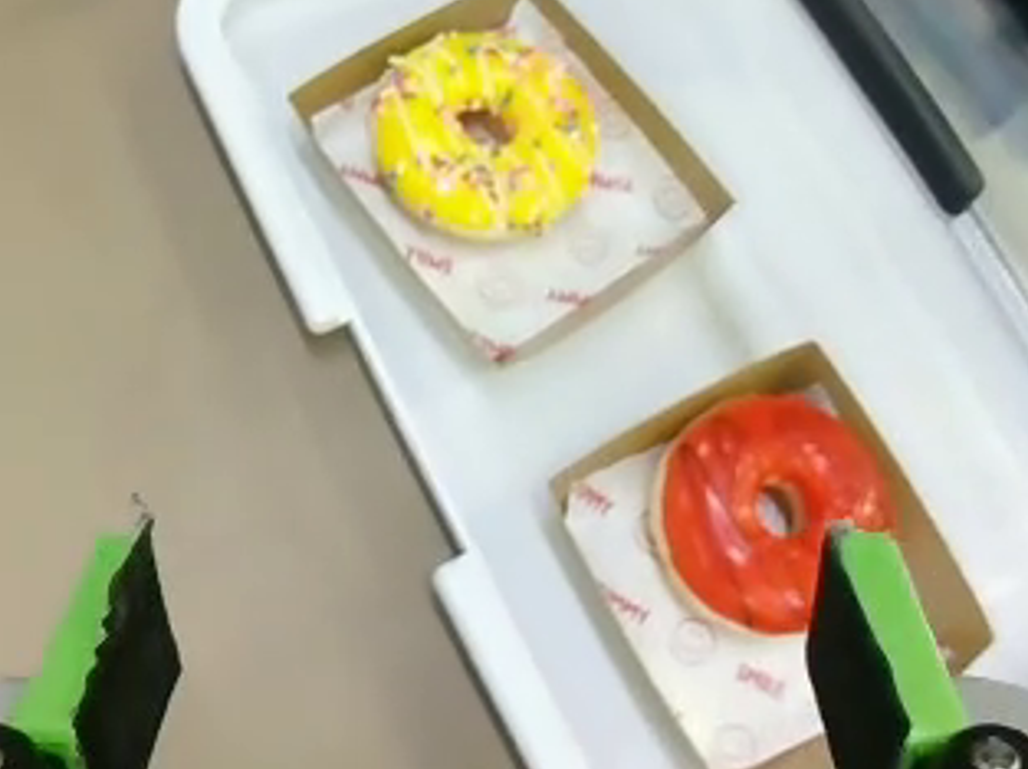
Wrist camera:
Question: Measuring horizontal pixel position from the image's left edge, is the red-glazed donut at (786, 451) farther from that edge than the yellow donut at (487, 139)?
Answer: Yes.

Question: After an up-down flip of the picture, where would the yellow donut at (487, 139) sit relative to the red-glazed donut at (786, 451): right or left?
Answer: Left.

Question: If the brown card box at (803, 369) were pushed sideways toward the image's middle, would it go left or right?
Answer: Left.

